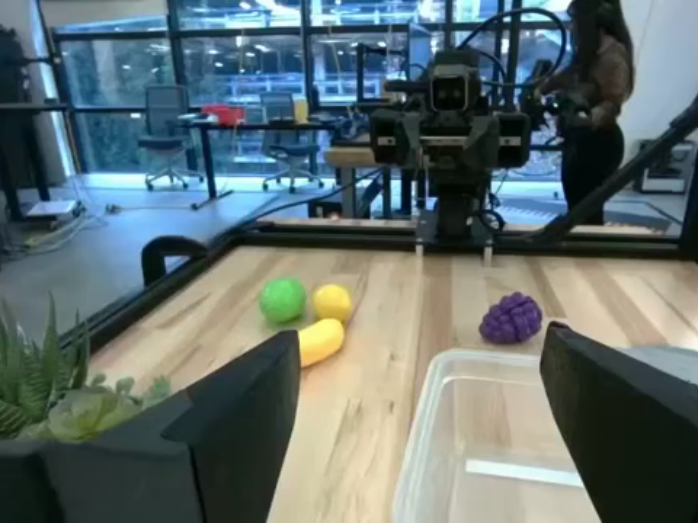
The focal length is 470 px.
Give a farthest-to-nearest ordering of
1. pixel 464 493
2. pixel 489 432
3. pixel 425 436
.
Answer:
pixel 489 432, pixel 464 493, pixel 425 436

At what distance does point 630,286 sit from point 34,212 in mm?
4685

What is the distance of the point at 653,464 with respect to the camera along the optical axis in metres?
0.066

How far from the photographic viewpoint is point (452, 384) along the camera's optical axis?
33.7 cm

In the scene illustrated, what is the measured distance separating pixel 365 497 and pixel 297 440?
0.075m

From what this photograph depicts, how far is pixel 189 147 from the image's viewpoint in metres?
5.015

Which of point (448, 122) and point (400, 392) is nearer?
point (400, 392)

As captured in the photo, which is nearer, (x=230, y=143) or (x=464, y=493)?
(x=464, y=493)

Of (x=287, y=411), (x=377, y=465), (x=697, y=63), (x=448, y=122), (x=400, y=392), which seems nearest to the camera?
(x=287, y=411)

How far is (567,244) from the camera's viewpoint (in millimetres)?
724

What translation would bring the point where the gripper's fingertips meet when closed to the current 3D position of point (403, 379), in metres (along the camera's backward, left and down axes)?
(-0.316, -0.034, 0.087)

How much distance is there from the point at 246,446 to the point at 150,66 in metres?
5.525

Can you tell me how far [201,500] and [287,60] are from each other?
197.13 inches

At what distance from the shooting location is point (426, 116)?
576 mm

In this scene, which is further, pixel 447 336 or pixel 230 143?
pixel 230 143

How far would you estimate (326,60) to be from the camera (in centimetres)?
456.8

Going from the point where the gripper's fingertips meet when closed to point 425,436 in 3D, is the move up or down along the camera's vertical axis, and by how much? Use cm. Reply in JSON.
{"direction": "down", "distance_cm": 7.9}

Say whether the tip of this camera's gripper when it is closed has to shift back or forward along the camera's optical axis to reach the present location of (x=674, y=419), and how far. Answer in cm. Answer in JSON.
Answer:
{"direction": "back", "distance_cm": 4.7}

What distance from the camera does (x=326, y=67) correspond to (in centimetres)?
458.7

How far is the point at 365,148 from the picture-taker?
91.57 inches

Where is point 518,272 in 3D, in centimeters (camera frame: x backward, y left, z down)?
(-66.7, -24.5, 1.6)

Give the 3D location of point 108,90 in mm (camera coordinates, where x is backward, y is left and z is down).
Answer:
(-4959, 2468, -1756)

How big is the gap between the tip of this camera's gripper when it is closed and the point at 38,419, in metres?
0.257

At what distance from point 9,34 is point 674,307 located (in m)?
5.408

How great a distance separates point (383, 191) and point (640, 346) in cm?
295.0

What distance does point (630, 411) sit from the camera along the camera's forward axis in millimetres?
70

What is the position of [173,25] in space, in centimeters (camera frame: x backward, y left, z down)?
(-467.2, 170.1, -230.1)
